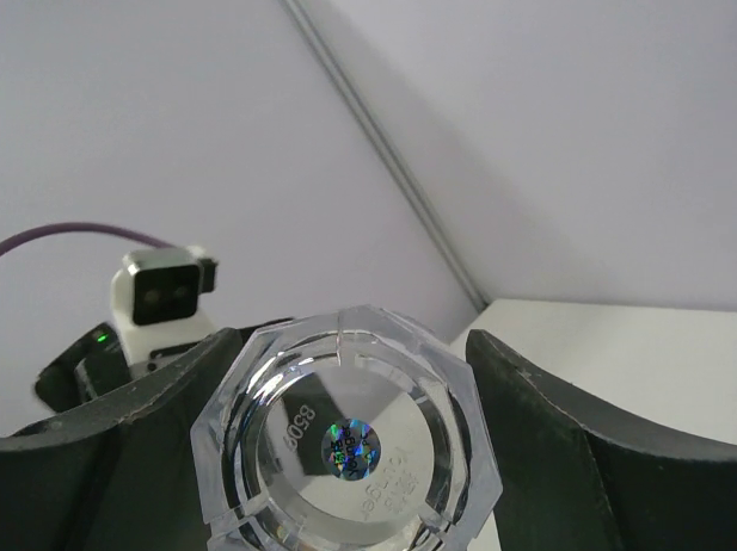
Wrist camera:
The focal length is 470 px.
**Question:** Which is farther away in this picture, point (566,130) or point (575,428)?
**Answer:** point (566,130)

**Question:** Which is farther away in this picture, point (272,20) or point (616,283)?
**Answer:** point (272,20)

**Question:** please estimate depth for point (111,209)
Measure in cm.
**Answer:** 76

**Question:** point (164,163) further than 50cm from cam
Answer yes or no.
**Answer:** Yes.

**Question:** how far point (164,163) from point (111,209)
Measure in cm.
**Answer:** 11

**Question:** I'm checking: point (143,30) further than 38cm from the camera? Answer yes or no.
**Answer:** Yes.

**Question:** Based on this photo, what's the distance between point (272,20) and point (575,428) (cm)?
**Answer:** 98

